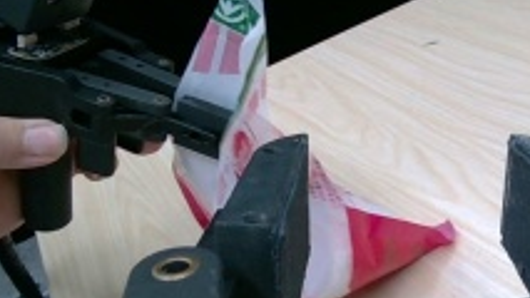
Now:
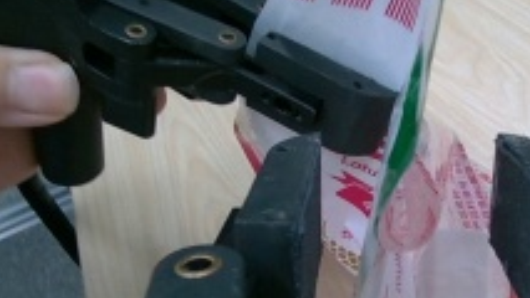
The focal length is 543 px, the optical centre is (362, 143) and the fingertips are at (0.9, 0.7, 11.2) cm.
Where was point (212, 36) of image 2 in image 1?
[150, 99]
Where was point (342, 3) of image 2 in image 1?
[224, 72]
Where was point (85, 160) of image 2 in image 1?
[59, 206]
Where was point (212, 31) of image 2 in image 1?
[150, 97]
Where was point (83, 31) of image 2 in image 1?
[71, 101]
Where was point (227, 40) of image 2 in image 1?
[159, 102]
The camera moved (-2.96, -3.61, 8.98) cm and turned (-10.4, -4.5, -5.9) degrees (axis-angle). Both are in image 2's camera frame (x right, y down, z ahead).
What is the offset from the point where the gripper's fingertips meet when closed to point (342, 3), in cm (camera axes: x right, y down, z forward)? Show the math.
In image 1: (224, 72)
Lens distortion: small
With the camera's turn undone = (224, 72) rotated by (10.4, 4.5, 5.9) degrees = (277, -42)
Shift in x = 277 - 342 = -65 px
Pixels from centre = 277 - 362 = -85 px
Depth = (focal length * move right - pixels from centre * move ahead) / shift = (543 * (-2.96) - (-85) * 8.98) / (-65) = (-1607.28 - (-763.3)) / (-65) = -843.98 / (-65) = 13.0 cm
Right of the camera = (x - centre x) * depth / focal length = (342 - 362) * 13.0 / 543 = -0.5 cm
Down from the camera = (y - centre y) * depth / focal length = (3 - 143) * 13.0 / 543 = -3.4 cm
From the fingertips = (right, down, depth) - fingertips = (-0.5, -3.4, 13.0) - (0.9, 0.7, 11.2) = (-1.4, -4.1, 1.8) cm
Between the fingers? no
